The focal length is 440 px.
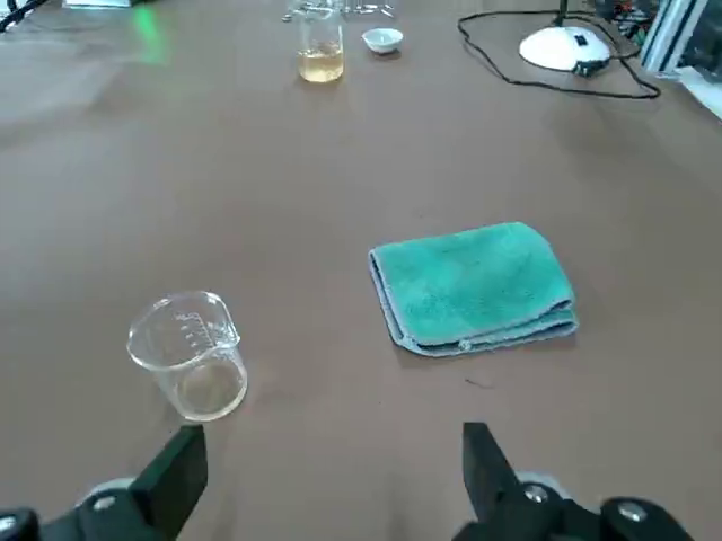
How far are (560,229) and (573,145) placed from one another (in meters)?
0.166

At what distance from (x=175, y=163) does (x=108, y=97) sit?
24.9cm

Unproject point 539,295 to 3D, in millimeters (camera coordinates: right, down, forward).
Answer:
(136, 18, 335)

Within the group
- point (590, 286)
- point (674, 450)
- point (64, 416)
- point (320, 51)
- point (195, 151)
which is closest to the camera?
point (674, 450)

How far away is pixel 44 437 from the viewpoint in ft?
0.944

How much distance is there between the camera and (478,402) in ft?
0.979

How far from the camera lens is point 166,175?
1.655 feet

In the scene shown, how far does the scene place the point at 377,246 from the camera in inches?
16.21

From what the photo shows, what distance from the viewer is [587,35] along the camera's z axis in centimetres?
68.6

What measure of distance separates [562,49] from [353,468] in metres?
0.700

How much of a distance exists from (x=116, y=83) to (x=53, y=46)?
258 millimetres

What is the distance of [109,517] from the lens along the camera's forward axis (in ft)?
0.295

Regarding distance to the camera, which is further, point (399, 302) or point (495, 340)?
point (399, 302)

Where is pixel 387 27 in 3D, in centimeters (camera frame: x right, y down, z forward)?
(4.9, -47.6, 84.4)

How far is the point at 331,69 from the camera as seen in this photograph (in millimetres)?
657

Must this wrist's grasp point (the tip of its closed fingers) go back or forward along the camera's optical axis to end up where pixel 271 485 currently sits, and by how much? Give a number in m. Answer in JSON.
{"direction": "forward", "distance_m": 0.109}

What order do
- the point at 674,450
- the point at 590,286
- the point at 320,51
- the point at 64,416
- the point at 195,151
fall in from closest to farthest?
the point at 674,450 < the point at 64,416 < the point at 590,286 < the point at 195,151 < the point at 320,51

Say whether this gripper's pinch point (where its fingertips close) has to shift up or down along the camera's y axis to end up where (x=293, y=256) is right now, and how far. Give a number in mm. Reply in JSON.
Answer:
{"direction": "up", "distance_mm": 69}

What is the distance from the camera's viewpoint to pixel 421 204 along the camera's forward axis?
0.454 meters

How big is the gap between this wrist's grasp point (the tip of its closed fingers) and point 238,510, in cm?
14.6

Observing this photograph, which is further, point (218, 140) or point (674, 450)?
point (218, 140)

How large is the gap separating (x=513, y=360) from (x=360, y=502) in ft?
0.486

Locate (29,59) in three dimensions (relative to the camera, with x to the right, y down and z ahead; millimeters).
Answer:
(-590, -379, 771)

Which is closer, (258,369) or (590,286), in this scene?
(258,369)

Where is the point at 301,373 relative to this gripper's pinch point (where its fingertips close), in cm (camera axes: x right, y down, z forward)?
(-3.6, 1.9, 16.3)

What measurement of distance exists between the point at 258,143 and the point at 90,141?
223 millimetres

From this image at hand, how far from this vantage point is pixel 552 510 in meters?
0.090
